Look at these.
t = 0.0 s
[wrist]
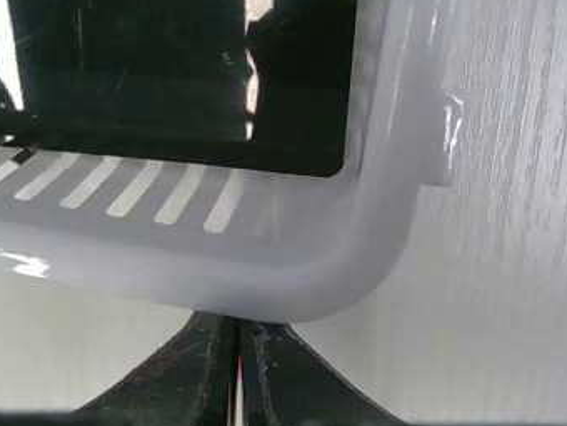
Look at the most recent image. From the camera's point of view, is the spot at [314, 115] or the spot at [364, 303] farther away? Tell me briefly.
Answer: The spot at [364, 303] is farther.
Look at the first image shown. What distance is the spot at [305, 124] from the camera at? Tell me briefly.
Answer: I'd estimate 5.3 inches.
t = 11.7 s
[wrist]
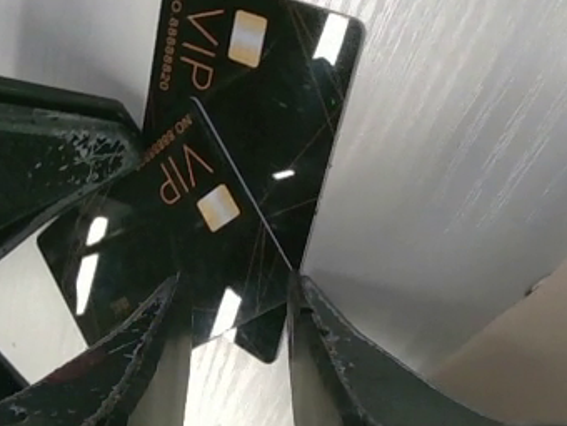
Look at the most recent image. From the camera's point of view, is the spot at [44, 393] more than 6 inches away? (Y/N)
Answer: N
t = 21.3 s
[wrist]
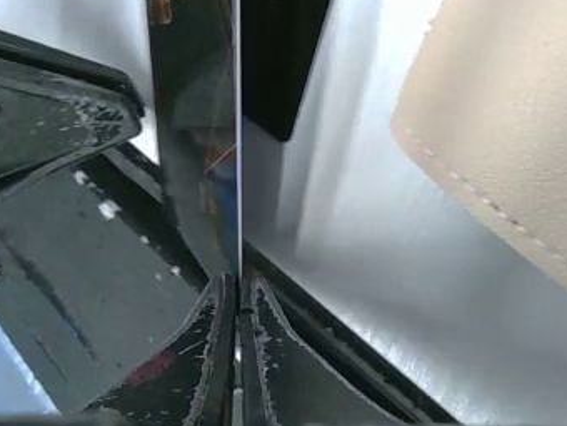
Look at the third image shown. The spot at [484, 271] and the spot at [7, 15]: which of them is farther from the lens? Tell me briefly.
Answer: That would be the spot at [7, 15].
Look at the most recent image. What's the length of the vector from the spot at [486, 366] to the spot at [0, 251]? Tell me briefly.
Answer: It comes to 8.8 inches.
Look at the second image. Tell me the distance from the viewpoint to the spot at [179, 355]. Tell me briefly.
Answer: Somewhere near 4.6 inches.
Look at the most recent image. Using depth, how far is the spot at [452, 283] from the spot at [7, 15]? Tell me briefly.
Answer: 7.4 inches or so.
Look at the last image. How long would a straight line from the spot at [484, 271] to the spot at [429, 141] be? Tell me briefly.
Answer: About 1.2 inches.
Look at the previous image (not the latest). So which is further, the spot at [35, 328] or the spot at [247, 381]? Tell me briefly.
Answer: The spot at [35, 328], it's more distant.
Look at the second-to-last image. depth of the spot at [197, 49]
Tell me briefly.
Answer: It's 6.0 inches away.
